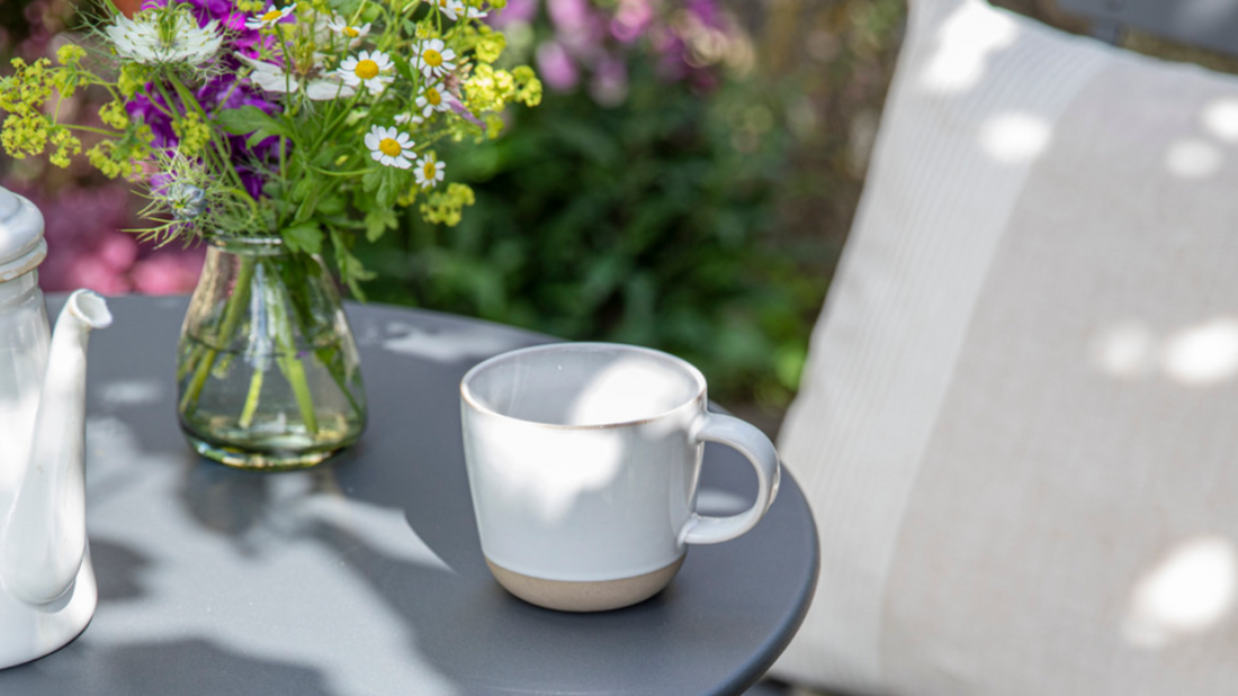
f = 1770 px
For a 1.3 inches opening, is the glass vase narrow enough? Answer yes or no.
no

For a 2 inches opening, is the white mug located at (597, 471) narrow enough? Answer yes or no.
no

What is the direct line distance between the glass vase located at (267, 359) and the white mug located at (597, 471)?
around 7.1 inches

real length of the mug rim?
around 3.7 inches

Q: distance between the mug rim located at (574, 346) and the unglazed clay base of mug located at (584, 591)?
around 4.1 inches

